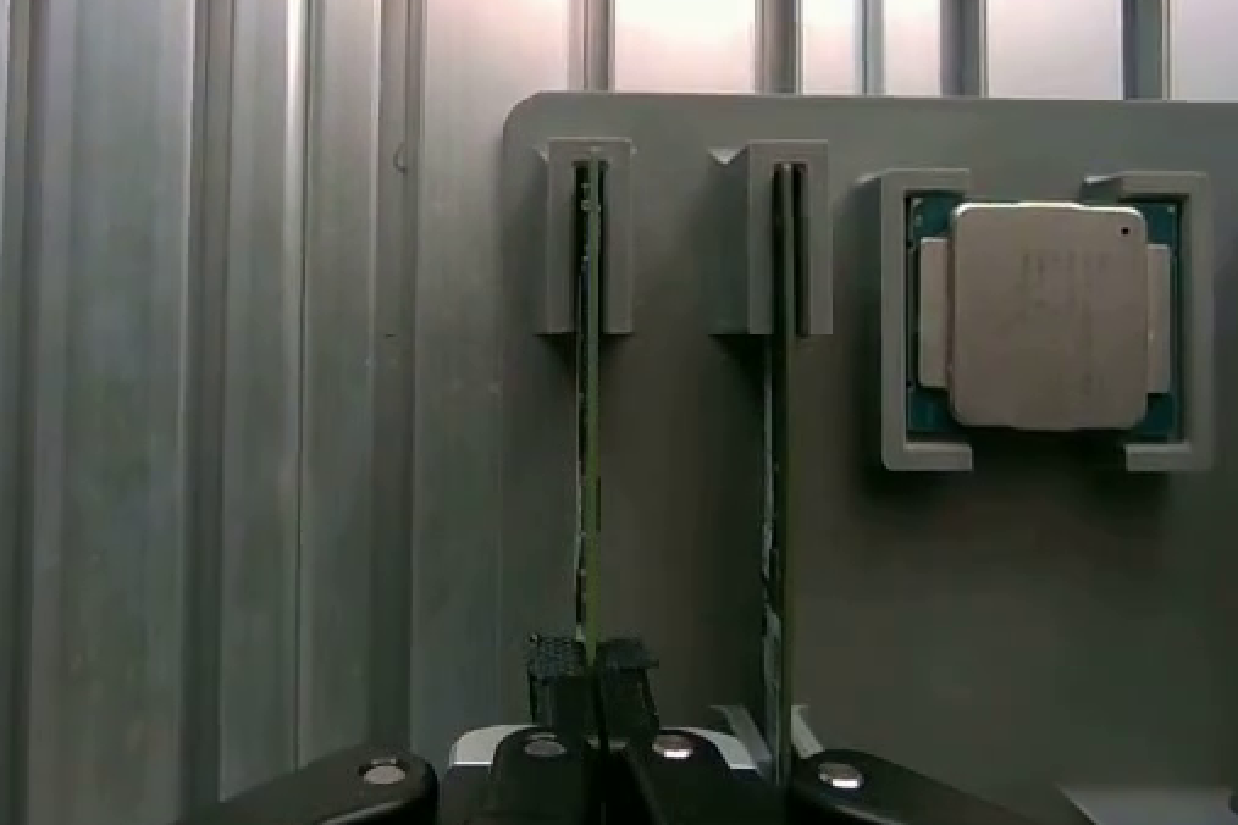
* **the processor chip real width:** 4 cm
* **depth at the grey holder:** 19 cm
* **viewer distance to the processor chip:** 18 cm
